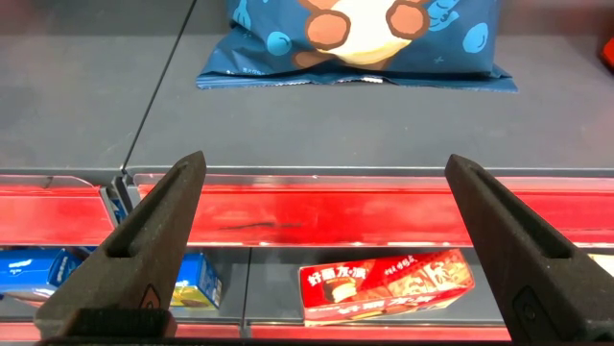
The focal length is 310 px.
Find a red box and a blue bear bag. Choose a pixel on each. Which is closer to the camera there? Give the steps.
Red box: at (359, 289), depth: about 42.9 cm
Blue bear bag: at (406, 42), depth: about 17.9 cm
Depths: 17.9 < 42.9
Closer to the camera: blue bear bag
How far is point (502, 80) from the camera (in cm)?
21.5
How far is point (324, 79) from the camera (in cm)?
21.2
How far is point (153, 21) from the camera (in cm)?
25.4
